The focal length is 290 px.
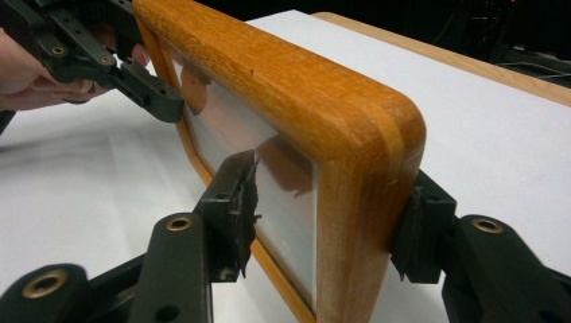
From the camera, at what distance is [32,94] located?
0.240 meters

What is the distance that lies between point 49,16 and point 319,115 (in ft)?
0.650

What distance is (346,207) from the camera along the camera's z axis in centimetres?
6.3

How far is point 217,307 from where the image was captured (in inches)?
6.62

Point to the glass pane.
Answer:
(270, 167)

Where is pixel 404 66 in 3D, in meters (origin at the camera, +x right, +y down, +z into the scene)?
(0.155, -0.122, 0.377)

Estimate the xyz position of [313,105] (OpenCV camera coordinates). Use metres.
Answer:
(0.006, -0.012, 0.063)

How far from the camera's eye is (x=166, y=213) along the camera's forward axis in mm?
222

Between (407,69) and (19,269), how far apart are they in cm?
42.2

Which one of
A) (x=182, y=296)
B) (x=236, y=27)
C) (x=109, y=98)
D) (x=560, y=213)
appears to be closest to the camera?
(x=182, y=296)

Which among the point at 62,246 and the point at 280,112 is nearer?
the point at 280,112

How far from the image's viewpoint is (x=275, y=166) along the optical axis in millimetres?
91

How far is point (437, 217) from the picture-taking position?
0.072 metres

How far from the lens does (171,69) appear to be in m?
0.179

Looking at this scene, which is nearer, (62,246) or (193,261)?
(193,261)

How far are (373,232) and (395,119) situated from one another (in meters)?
0.028

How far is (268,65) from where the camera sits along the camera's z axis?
0.078 metres

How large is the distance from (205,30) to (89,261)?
0.585 feet
